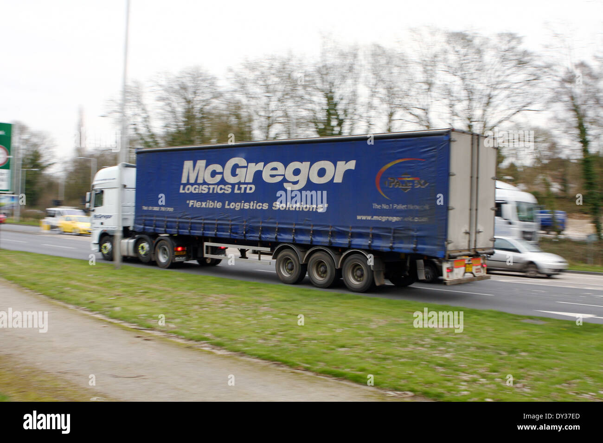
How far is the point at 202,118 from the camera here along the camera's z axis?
38156mm

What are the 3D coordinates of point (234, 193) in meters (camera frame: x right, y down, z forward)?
(-2.06, -0.86, 16.11)

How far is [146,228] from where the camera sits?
61.2ft

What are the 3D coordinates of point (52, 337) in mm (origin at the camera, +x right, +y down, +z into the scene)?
(-3532, 1642, 7477)

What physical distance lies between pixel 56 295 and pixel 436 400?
886cm

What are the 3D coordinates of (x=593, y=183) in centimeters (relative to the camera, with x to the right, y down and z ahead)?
(1451, -188, 2619)

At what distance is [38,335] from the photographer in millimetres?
7547

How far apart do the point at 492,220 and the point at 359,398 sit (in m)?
9.77

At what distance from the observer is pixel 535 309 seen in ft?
37.0

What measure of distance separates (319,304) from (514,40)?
22.8 meters

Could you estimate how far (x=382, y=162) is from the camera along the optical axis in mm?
13086

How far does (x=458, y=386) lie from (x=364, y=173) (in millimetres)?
8389

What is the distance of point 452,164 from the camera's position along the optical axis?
1202 cm

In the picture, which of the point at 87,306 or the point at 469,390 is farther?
the point at 87,306

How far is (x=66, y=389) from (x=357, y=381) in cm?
298

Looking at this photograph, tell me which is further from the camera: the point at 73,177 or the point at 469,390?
the point at 73,177

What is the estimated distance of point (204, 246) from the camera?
17500mm

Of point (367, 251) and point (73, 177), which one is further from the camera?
point (73, 177)

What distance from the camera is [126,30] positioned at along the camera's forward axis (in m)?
15.7

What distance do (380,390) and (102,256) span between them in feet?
57.2

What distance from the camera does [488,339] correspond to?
779cm

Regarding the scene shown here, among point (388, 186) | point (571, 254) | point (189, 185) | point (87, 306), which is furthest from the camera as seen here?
point (571, 254)
